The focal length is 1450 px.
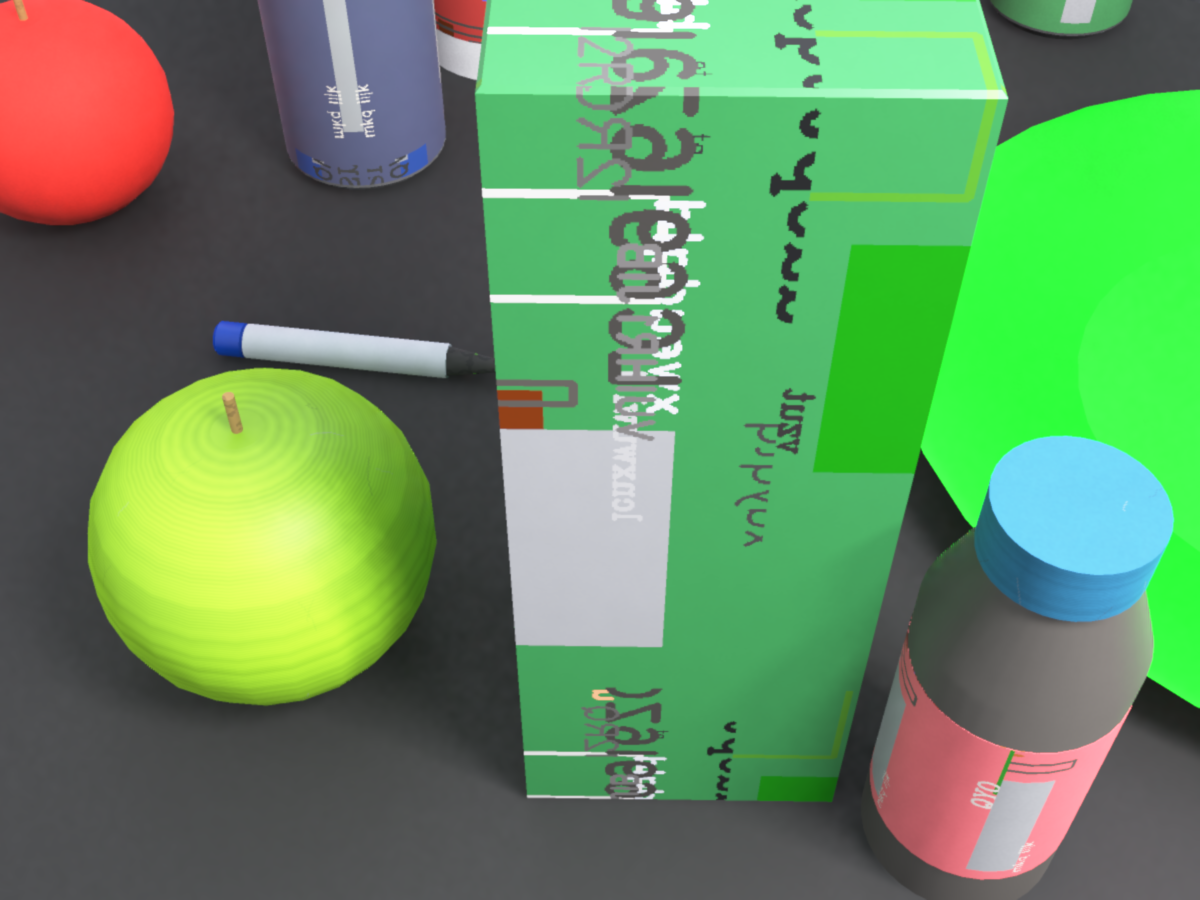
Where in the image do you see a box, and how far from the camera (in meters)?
(717, 363), 0.223 meters

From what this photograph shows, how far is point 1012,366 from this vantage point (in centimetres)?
40.5

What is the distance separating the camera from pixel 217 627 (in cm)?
29.8

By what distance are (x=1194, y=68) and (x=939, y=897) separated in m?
0.345

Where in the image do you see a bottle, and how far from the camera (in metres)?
(1017,672), 0.250 metres

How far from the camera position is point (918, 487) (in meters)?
0.389

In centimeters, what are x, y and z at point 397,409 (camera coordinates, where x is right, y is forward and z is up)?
(-5.7, 40.7, 1.1)

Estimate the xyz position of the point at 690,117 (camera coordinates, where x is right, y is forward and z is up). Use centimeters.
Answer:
(1.2, 18.9, 4.3)

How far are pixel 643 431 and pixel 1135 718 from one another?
0.568ft

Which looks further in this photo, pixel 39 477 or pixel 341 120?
pixel 341 120

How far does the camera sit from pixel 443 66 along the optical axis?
51.9 centimetres

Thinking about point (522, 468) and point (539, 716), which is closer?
point (522, 468)

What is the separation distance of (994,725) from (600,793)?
10.1 centimetres

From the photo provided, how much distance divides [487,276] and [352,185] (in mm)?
60

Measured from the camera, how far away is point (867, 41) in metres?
0.193

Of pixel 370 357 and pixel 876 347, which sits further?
pixel 370 357

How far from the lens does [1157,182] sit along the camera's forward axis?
0.458m

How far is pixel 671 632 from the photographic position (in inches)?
10.90

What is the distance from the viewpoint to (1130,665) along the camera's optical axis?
0.252 metres
